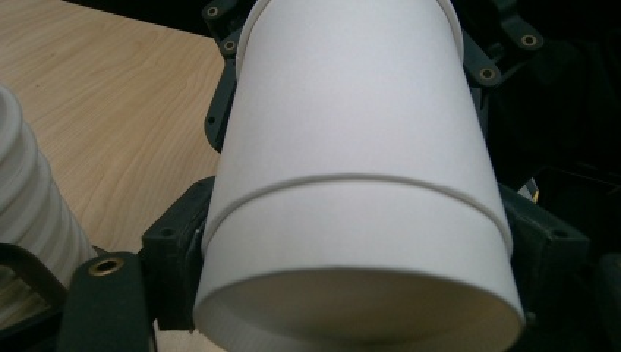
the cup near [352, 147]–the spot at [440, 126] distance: 0.8 inches
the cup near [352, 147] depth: 2.1 inches
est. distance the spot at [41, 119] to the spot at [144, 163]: 4.3 inches
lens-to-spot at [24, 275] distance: 3.9 inches
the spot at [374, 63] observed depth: 2.5 inches
